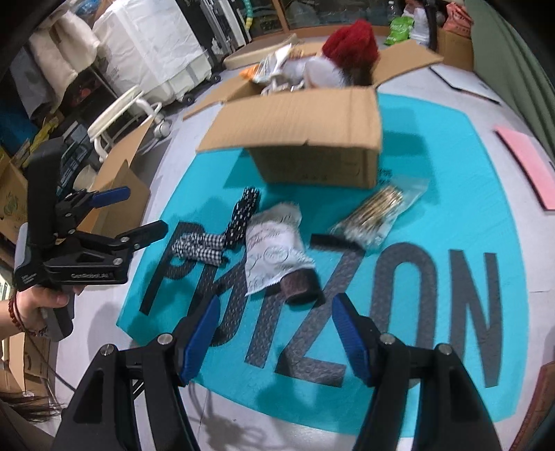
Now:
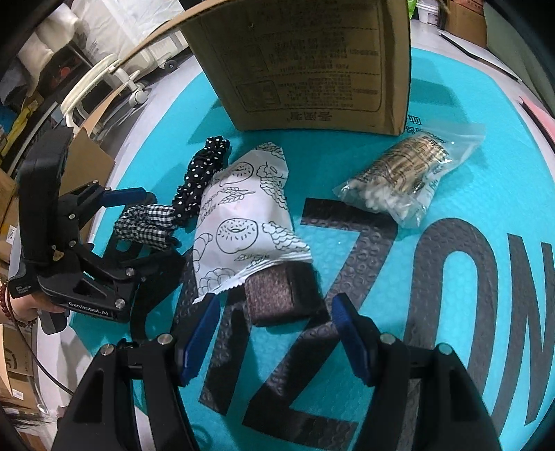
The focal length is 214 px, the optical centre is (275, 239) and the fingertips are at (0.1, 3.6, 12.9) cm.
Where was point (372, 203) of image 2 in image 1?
[349, 236]
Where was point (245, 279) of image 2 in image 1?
[280, 279]
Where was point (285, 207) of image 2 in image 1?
[300, 239]
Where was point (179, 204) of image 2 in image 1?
[230, 235]
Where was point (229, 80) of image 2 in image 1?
[261, 151]
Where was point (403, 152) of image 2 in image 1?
[370, 204]
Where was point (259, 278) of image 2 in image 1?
[287, 278]
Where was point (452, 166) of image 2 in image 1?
[404, 209]
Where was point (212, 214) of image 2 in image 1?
[260, 243]
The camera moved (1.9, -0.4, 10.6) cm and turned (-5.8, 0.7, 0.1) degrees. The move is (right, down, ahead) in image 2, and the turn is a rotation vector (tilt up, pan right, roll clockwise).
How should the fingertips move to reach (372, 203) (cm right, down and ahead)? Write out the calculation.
Match in image 1: (349, 236)
Lens distortion: too large to triangulate
Depth by eye ≈ 12.5 cm
Right of the camera ≈ 6.2 cm
Down from the camera ≈ -2.3 cm
Offset = (right, down, depth) - fingertips = (6.2, -2.3, 12.5) - (0.1, 3.6, 12.9) = (6.1, -5.9, -0.4) cm
Would closing now pinch that exact spot? no
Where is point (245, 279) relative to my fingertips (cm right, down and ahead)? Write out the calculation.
Match in image 1: (280, 279)
Lens distortion: small
With the camera's turn undone = (280, 279) rotated by (5.8, -0.7, -0.1) degrees = (277, 257)
Shift in x = 277 - 245 = 32 px
Pixels from centre = 277 - 275 = 2 px
Depth = (focal length * move right - pixels from centre * move ahead) / shift = (214 * 1.9 - 2 * 10.6) / 32 = (406.6 - 21.2) / 32 = 385.4 / 32 = 12.0 cm
Right of the camera = (x - centre x) * depth / focal length = (245 - 275) * 12.0 / 214 = -1.7 cm
Down from the camera = (y - centre y) * depth / focal length = (279 - 239) * 12.0 / 214 = 2.2 cm
Offset = (right, down, depth) - fingertips = (-1.7, 2.2, 12.0) - (0.1, 3.6, 12.9) = (-1.8, -1.4, -0.9) cm
Would closing now pinch that exact spot? maybe
